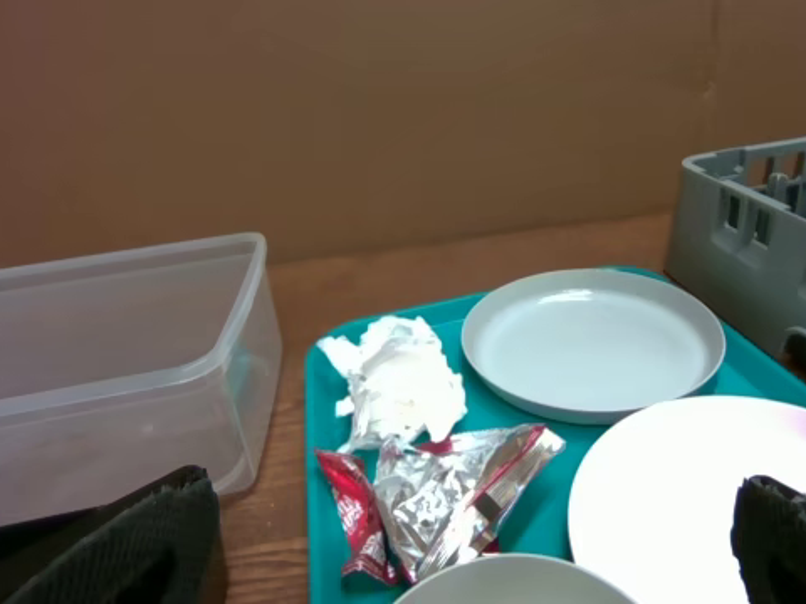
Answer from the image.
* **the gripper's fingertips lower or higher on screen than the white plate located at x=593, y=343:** lower
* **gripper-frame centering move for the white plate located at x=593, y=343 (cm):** 8.8 to the right / 13.9 down
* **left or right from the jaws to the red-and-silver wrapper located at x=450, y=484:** left
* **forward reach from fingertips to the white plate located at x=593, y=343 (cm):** 29.3
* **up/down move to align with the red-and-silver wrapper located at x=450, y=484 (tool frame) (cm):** 13.1 down
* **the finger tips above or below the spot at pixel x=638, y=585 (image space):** above
